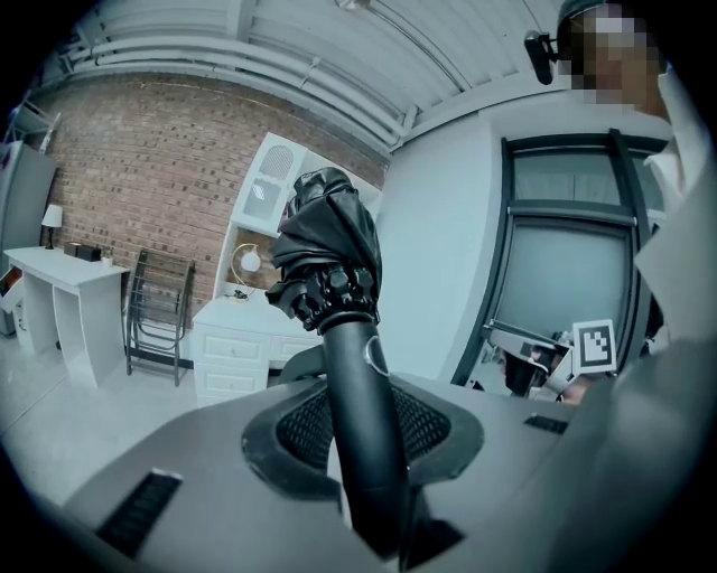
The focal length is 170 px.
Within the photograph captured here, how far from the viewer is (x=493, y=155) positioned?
758 mm

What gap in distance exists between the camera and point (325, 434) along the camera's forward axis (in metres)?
0.08

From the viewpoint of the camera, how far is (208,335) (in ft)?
2.08

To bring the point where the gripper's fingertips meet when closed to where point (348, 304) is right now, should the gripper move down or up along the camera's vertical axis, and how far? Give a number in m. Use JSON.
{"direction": "up", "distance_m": 0.044}

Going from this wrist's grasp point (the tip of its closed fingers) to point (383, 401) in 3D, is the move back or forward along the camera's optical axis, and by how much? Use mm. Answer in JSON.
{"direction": "back", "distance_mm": 28}

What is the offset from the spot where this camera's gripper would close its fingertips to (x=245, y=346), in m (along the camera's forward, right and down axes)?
(0.625, -0.572, 0.241)

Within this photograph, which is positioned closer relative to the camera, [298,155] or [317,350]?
[317,350]

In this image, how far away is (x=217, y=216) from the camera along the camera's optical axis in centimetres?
103.5

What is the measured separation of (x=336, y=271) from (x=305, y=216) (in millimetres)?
42

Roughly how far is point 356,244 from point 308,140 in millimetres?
1796

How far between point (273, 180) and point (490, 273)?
150.9 cm

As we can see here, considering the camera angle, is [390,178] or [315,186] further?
[390,178]

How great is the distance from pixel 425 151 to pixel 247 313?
1947 millimetres

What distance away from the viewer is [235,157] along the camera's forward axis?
97.8 centimetres

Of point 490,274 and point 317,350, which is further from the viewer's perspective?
point 490,274

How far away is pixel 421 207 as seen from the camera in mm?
1193

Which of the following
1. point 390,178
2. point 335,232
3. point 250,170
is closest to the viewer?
point 335,232

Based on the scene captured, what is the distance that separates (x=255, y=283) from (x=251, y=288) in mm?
90

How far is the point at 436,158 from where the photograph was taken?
3.716ft

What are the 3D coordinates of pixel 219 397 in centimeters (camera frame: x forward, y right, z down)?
(68.9, -78.2, 62.0)

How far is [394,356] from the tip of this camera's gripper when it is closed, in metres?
1.11

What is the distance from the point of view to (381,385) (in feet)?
0.28

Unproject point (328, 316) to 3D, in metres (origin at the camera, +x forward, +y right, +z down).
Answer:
(0.097, -0.017, 0.017)

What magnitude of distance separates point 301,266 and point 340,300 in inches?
1.25

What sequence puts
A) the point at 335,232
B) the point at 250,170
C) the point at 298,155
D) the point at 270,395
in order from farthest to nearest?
the point at 298,155
the point at 250,170
the point at 335,232
the point at 270,395

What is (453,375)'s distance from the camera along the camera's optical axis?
3.138ft

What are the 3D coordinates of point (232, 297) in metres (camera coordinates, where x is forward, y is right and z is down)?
(1.012, -0.868, 0.063)
